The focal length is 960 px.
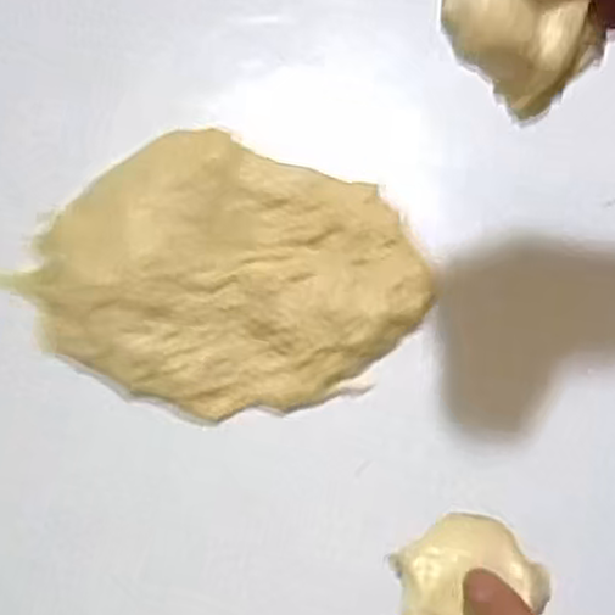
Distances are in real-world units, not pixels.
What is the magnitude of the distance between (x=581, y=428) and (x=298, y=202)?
0.229m

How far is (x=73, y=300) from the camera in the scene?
23.54 inches

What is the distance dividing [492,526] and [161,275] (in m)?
0.259

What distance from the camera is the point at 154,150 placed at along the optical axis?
60.1 centimetres

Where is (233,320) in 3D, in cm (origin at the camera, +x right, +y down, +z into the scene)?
(-4.6, 0.8, 59.5)

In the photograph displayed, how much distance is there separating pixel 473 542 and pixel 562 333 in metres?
0.216

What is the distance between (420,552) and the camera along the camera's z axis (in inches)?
16.90

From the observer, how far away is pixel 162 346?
1.941ft

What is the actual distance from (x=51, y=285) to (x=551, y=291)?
31.5 cm

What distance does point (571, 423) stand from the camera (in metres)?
0.607

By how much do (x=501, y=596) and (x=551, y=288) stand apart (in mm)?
270

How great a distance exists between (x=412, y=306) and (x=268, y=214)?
0.109 metres

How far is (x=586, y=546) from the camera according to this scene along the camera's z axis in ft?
1.963

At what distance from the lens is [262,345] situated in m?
0.594

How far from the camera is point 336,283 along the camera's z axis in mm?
594

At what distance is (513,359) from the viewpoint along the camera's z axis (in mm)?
615

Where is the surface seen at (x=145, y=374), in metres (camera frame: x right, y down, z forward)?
(-0.099, 0.041, 0.592)

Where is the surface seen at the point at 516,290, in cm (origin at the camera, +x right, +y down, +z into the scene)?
(13.4, -1.1, 61.2)
